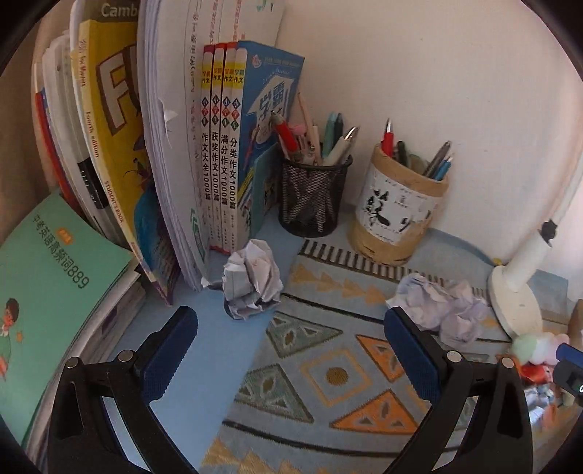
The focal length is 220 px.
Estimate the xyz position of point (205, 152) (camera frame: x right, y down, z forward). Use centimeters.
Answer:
(-7.0, -7.6, 16.7)

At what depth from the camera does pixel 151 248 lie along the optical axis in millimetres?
153

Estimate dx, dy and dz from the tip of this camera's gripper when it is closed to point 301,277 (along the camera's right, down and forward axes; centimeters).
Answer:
(1.3, 0.0, 10.4)

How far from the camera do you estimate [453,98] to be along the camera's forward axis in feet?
0.589

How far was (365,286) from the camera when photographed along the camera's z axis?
0.765ft

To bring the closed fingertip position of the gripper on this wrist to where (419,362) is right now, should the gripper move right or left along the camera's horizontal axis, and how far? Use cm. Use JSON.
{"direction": "right", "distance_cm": 5.0}

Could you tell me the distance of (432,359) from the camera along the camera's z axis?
0.060 meters

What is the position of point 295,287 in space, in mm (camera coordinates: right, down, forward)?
(7, 44, 225)

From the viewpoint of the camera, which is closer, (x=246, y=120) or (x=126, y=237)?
(x=126, y=237)

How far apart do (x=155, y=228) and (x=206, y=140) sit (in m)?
0.082

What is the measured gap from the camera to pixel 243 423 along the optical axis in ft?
0.407

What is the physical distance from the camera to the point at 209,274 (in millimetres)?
223

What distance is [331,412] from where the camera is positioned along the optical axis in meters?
0.136

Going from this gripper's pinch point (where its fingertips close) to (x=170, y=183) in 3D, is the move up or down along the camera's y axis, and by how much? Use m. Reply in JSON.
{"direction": "up", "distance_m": 0.074}

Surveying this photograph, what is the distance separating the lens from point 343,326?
0.645 feet

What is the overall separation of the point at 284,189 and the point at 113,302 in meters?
0.218

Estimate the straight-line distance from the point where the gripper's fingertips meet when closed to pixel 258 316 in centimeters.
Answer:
7.7

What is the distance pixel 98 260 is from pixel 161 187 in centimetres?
9.7

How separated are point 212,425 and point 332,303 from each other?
15.8 centimetres

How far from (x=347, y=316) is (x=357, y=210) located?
0.425 feet

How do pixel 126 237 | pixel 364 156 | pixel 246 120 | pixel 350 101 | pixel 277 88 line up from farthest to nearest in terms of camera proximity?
pixel 364 156 → pixel 350 101 → pixel 277 88 → pixel 246 120 → pixel 126 237

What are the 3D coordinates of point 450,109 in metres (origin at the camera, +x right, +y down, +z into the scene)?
(0.205, -0.172, 0.191)

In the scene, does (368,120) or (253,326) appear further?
(368,120)

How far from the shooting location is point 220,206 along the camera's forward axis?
19.9cm

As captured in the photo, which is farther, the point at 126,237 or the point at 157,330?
the point at 157,330

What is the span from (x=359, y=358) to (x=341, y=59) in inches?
12.98

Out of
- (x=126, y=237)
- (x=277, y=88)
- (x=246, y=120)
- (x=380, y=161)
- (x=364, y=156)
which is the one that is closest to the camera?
(x=126, y=237)
